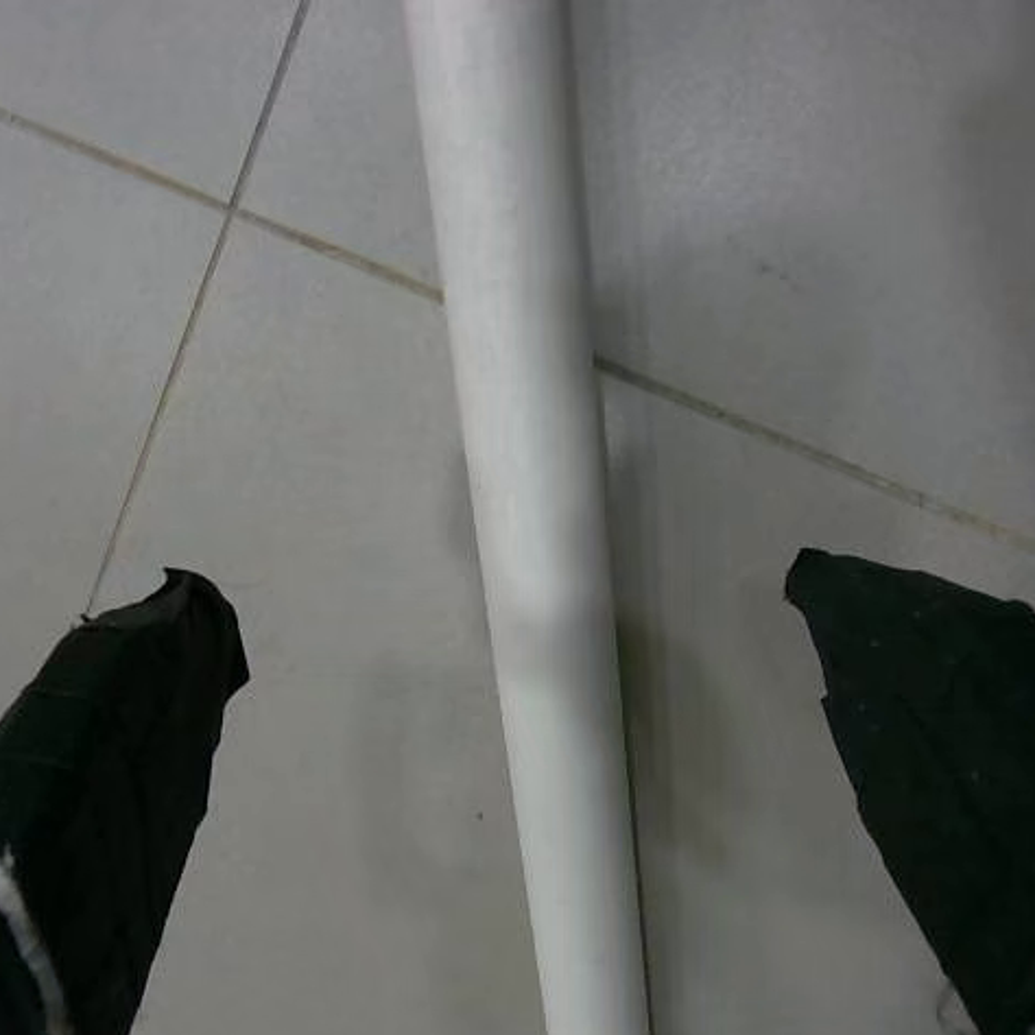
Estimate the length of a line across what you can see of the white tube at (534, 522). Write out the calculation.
Physical size ≈ 2.5 cm
Edges: (477, 530), (603, 513)
Size in pixels = √((603 - 477)² + (530 - 513)²) = 127 px
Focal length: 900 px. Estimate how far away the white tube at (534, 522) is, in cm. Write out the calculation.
Depth = focal length × physical size / size in pixels = 900 × 2.5 / 127 = 17.7 cm
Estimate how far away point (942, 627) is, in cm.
7.7
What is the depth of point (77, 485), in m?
0.233
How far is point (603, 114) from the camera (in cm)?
19.0
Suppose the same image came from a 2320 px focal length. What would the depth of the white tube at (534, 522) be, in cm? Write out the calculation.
Depth = focal length × physical size / size in pixels = 2320 × 2.5 / 127 = 45.7 cm
